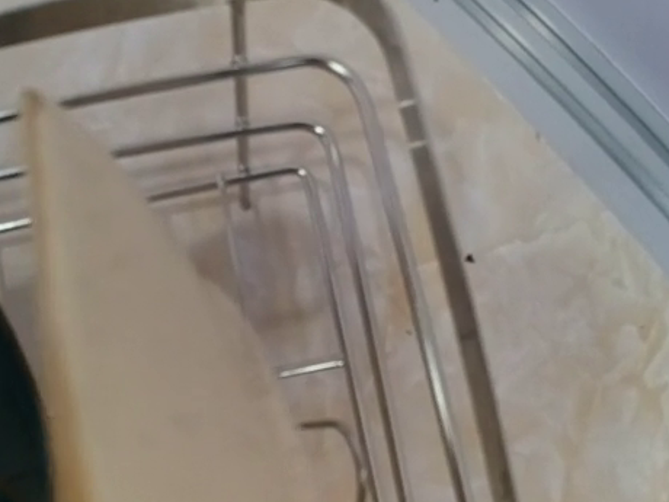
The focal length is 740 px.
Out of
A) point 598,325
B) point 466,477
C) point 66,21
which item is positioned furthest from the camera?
point 598,325

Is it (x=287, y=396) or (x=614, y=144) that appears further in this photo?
(x=614, y=144)

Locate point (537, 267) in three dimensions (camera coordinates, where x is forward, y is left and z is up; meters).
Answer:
(0.264, -0.073, -0.006)

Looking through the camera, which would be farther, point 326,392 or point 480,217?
point 480,217

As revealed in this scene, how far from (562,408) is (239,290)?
4.74 inches

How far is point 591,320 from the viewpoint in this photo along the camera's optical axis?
26.2cm

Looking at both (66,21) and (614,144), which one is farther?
(614,144)

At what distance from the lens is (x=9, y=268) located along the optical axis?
9.36 inches

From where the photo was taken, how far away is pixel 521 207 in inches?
10.58

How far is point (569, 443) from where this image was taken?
0.25 m

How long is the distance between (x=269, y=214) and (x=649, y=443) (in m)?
0.16

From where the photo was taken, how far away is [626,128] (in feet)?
0.93

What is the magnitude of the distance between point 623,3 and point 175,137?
0.600 feet

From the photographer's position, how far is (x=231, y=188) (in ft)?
0.85

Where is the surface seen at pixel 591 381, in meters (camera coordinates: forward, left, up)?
(0.257, -0.092, -0.046)

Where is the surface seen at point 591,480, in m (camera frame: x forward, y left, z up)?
(0.249, -0.091, -0.080)

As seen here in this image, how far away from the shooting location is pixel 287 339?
24.7 centimetres

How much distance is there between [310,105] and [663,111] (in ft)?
0.47

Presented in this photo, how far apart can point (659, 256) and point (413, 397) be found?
111 mm

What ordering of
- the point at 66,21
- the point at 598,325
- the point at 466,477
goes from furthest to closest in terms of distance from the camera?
the point at 598,325, the point at 466,477, the point at 66,21

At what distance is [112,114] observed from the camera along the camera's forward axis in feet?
0.85

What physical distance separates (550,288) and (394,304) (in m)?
0.06

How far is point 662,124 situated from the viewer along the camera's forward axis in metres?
0.29
